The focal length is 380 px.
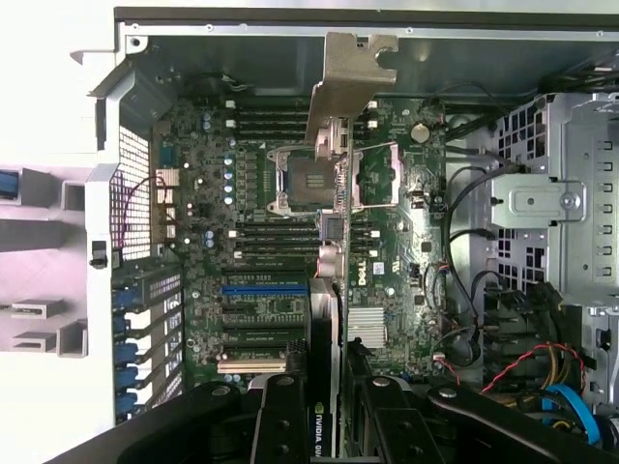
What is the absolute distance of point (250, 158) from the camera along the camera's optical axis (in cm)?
40.6

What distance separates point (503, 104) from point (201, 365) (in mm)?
435

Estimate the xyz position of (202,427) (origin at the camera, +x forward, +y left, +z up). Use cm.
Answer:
(8.9, 2.5, -4.5)

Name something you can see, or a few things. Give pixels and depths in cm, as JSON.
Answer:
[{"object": "processor socket", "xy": [305, 178], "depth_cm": 40.9}, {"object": "gpu", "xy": [329, 388], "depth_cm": 13.4}]

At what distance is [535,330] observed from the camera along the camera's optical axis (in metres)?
0.343

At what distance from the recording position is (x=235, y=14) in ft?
0.846

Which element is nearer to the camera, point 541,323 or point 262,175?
point 541,323

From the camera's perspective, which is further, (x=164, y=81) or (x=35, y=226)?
(x=35, y=226)

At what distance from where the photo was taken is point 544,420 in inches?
12.49

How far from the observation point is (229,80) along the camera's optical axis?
366 mm

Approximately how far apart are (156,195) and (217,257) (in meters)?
0.089

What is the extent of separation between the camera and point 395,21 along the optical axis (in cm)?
26.2

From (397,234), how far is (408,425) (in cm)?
34.4

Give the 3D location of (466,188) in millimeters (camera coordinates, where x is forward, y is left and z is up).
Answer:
(363, -151, 45)

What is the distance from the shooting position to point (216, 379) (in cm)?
41.2

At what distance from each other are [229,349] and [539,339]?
0.996 ft

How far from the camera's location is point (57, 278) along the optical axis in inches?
16.48

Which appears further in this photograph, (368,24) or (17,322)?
(17,322)
